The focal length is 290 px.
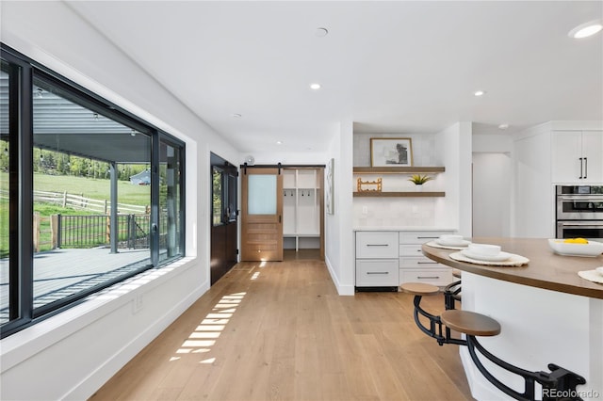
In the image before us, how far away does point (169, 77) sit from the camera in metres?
2.54

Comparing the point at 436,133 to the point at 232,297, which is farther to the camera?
the point at 436,133

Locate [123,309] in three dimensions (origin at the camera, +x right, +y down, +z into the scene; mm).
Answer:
(-1373, 841, 2213)

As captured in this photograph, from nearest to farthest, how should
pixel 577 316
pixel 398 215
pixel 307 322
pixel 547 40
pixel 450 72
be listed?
pixel 577 316 → pixel 547 40 → pixel 450 72 → pixel 307 322 → pixel 398 215

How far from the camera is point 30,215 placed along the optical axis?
1.56 m

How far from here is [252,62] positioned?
2.27 metres

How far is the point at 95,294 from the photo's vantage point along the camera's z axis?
2.11 meters

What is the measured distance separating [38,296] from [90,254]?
48 cm

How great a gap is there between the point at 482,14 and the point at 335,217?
3.21 m

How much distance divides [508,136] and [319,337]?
4472mm

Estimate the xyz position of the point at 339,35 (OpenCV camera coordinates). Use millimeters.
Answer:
(253, -1096, 1897)

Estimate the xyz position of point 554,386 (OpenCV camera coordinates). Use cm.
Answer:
(106, 78, 120)

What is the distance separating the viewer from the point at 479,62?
7.52ft

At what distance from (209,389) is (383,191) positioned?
3.60m

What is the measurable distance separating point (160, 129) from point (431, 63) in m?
2.64

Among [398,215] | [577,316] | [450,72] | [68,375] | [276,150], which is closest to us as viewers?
[577,316]

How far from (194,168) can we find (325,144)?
8.64 feet

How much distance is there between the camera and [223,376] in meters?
2.04

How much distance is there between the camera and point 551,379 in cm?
119

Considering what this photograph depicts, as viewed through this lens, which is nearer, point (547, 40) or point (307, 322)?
point (547, 40)

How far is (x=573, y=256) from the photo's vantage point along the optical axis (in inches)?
63.1

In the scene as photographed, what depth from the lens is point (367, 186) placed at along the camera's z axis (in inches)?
181
